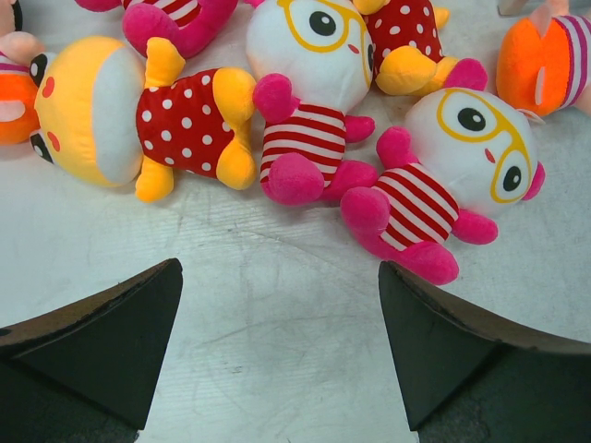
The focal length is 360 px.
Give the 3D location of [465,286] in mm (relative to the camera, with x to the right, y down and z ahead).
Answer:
(170, 60, 357)

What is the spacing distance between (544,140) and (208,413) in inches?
17.01

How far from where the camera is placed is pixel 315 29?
0.272 metres

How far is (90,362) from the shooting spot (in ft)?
0.271

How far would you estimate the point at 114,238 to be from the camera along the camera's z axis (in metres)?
0.341

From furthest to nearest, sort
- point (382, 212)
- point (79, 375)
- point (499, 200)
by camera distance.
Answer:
point (499, 200)
point (382, 212)
point (79, 375)

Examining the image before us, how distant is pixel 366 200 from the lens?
277mm

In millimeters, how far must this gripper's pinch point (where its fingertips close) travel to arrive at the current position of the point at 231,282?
205

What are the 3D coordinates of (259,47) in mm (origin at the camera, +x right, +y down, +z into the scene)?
(-26, -134, 272)

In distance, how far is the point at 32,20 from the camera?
0.351 metres

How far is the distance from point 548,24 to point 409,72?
13.4 cm

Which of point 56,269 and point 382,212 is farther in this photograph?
point 56,269

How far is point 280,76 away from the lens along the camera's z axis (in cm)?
25.3

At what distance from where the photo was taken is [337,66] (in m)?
0.278

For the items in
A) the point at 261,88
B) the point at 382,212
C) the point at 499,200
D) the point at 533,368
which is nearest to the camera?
the point at 533,368

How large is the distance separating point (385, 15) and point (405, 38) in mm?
28

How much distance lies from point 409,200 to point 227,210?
6.58 inches

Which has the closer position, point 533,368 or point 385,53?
point 533,368

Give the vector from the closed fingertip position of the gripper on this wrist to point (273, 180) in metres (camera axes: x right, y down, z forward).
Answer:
(-0.009, -0.050, 0.117)

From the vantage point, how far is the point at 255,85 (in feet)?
0.889

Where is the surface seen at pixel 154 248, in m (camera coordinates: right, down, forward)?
(-0.131, 0.022, 0.343)

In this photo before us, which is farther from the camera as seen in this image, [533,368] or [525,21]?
[525,21]

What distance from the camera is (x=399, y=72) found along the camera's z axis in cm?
29.5

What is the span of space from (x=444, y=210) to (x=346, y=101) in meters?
0.120

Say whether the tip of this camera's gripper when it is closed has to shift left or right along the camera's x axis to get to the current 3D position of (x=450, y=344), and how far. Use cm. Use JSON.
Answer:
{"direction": "right", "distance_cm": 4.1}

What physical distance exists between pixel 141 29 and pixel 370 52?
0.189 metres

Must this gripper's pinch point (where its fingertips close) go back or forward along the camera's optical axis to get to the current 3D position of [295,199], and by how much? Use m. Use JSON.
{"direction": "forward", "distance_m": 0.118}
